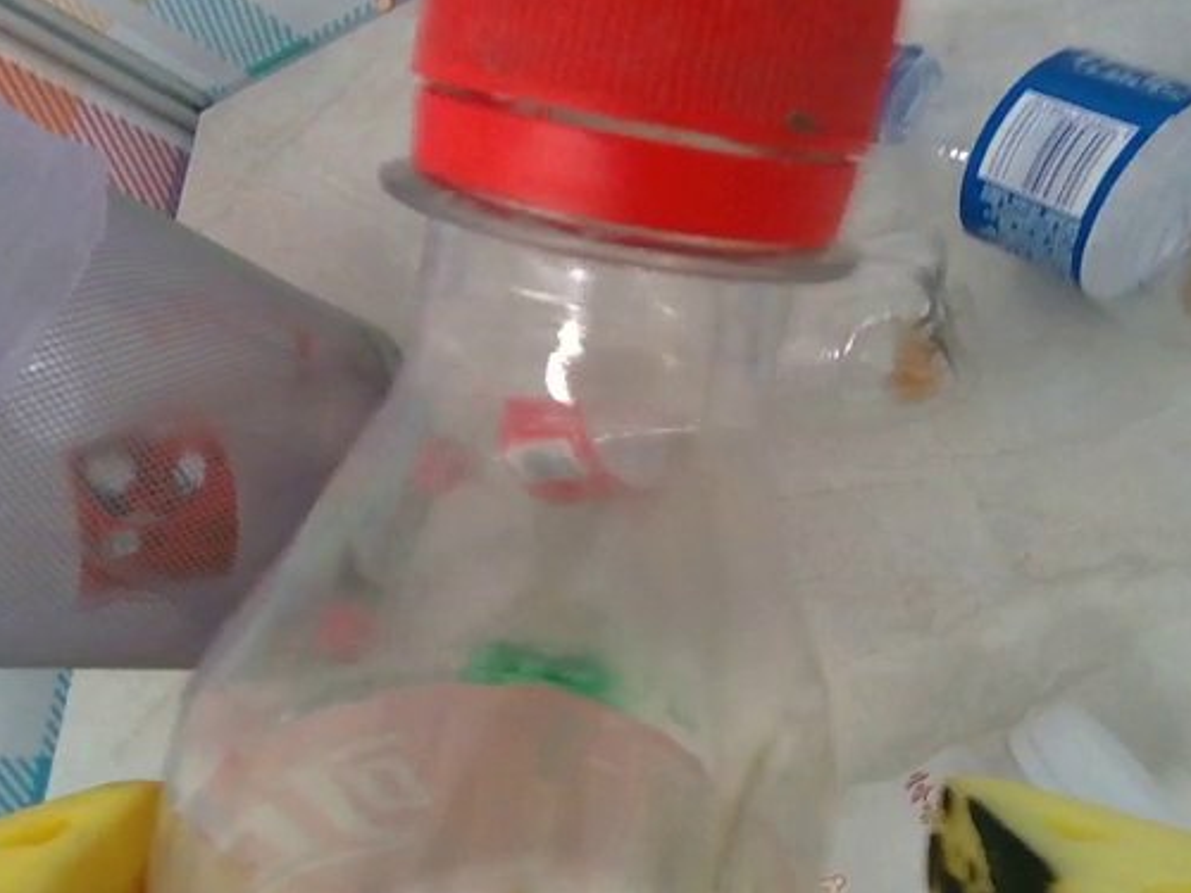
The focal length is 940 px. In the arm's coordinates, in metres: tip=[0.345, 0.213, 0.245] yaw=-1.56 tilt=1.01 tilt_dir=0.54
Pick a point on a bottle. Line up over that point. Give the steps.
Bottle: at (1144, 184)
Where the gripper would land: (1074, 826)
Offset right in the image ≈ 0.058 m
Offset up in the image ≈ 0.149 m
Image right, in the arm's axes = (cos(yaw), sin(yaw)) = (cos(-1.56), sin(-1.56)) = (0.011, -1.000)
Image up, in the arm's axes = (-sin(yaw), cos(yaw)) = (1.000, 0.011)
Move = offset right × image right + offset up × image up = 0.058 × (0.011, -1.000) + 0.149 × (1.000, 0.011) = (0.150, -0.056) m
Goal = tip + move = (0.345, 0.213) + (0.150, -0.056) = (0.495, 0.157) m
Length of the move = √(0.150² + (-0.056)²) = 0.160 m
Lined up already (within 0.02 m)? 0.160 ≥ 0.02, so no
